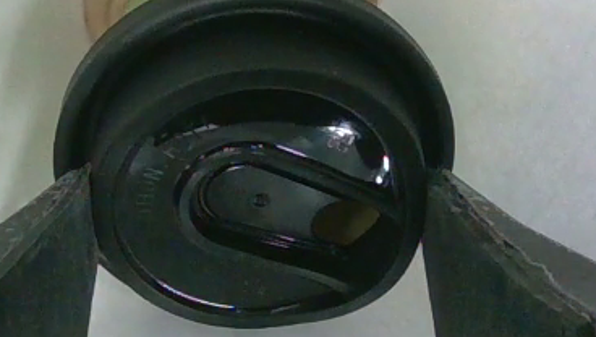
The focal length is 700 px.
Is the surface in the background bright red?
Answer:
No, it's whitish grey.
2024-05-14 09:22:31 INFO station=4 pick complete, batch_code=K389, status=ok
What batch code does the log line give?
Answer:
The batch code is K389.
Let me check the distance from the spot at pixel (177, 47) to the black lid at (255, 183). In centimetres, please. Round it.
Answer:
It comes to 3 cm.
Say whether the black lid at (255, 183) is located less than 10 cm from the camera that shot this. Reply YES or NO.
Answer:
NO
Straight-line distance, the spot at pixel (292, 132) to the spot at pixel (261, 260) in centimetres? Round it.
Answer:
Roughly 3 cm.
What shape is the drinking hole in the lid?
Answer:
The drinking hole is a rounded oval.
Estimate how far from the lens the spot at pixel (177, 47) is. In centimetres, please. Round it.
Answer:
I'd say 13 cm.
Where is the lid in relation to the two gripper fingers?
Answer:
Between the two fingers
